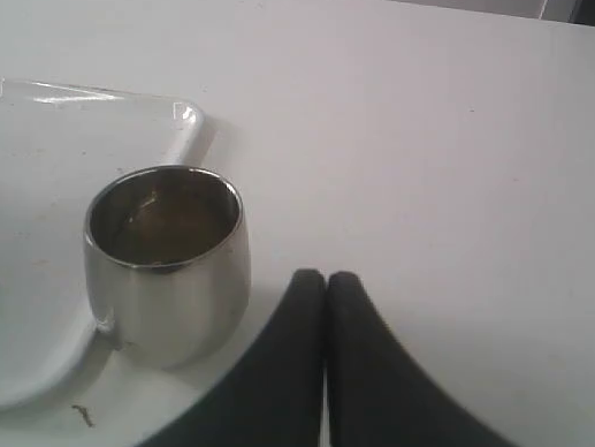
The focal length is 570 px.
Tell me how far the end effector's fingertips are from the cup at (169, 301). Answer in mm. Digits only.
152
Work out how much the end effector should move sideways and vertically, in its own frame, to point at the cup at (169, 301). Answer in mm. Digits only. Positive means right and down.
-67, 76
